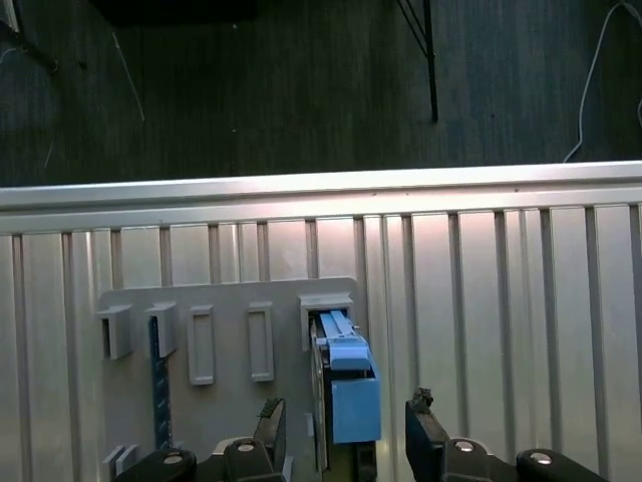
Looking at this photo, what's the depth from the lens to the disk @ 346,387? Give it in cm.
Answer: About 16.8 cm from the camera.
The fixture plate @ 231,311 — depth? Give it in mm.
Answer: 314 mm.
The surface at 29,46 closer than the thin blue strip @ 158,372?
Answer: no
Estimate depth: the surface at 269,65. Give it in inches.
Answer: 45.3 in, roughly.
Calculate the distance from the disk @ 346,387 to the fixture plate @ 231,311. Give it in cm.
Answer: approx 16.8 cm
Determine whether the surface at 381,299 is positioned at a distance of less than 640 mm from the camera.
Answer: yes
